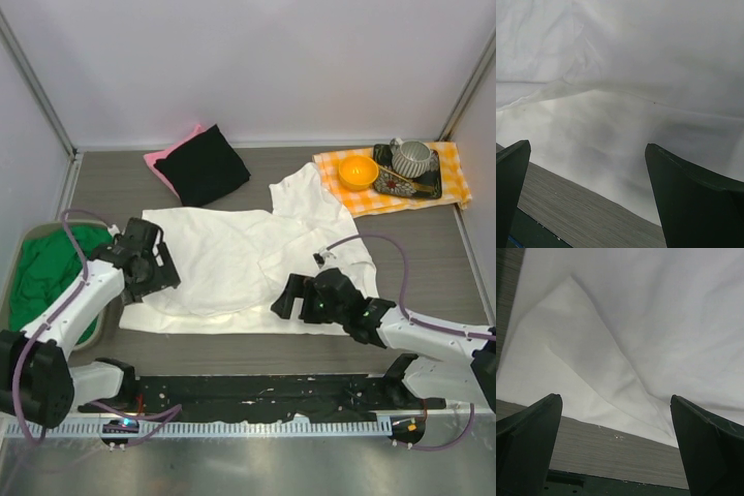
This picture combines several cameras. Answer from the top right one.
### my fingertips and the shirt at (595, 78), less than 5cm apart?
No.

